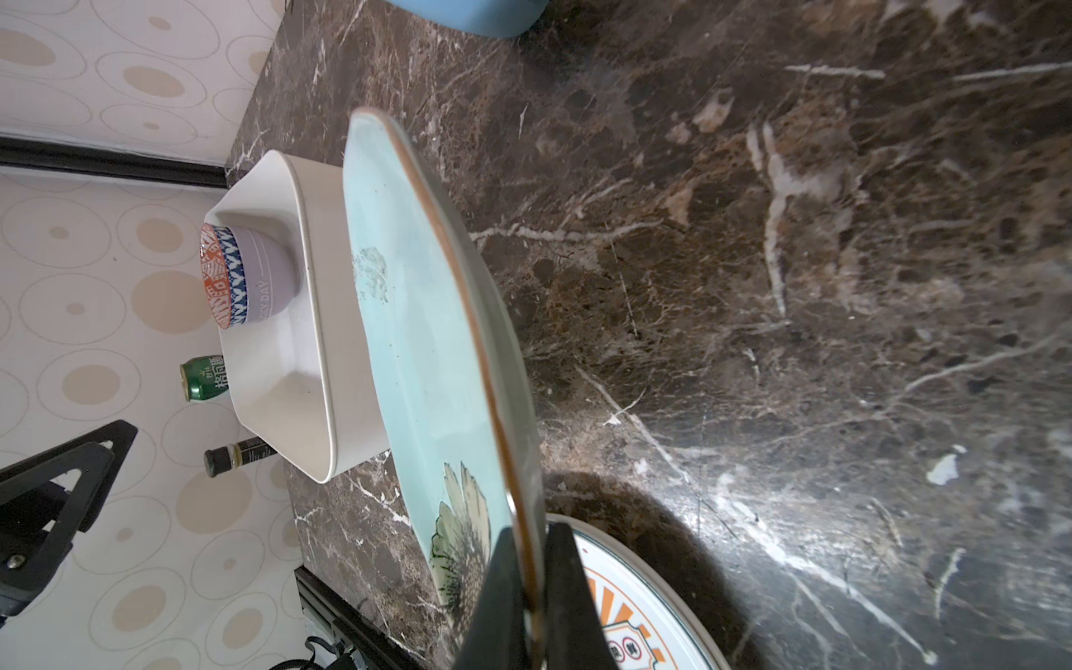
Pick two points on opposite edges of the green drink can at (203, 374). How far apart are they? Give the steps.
Physical size ~ 6.1 cm
Opposite edges: (200, 356), (207, 399)
Size in pixels = sqrt((207 - 200)**2 + (399 - 356)**2) = 44 px
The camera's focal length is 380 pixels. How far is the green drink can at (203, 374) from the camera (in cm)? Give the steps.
Depth = focal length * physical size / size in pixels = 380 * 6.1 / 44 = 52.7 cm
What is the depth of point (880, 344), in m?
0.133
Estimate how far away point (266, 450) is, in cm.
62.7
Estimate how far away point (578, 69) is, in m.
0.195
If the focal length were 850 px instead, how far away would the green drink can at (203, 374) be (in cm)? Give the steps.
Depth = focal length * physical size / size in pixels = 850 * 6.1 / 44 = 117.8 cm
